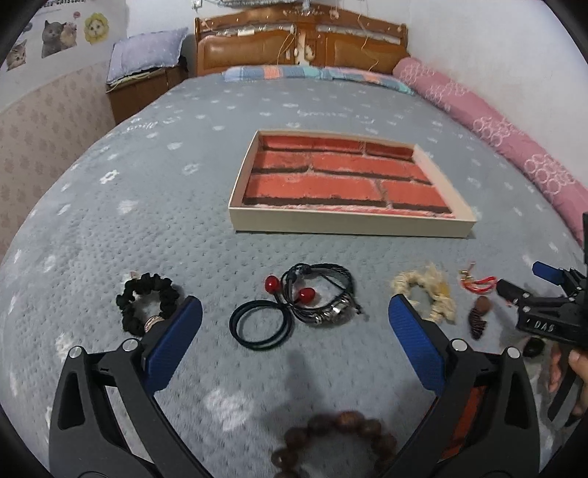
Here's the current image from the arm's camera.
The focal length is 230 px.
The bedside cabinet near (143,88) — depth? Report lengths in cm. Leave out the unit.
116.1
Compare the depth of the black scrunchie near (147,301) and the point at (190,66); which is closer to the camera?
black scrunchie near (147,301)
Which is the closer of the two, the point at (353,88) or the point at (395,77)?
point at (353,88)
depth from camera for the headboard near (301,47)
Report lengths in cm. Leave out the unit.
132.2
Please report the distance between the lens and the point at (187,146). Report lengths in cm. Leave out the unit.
43.0
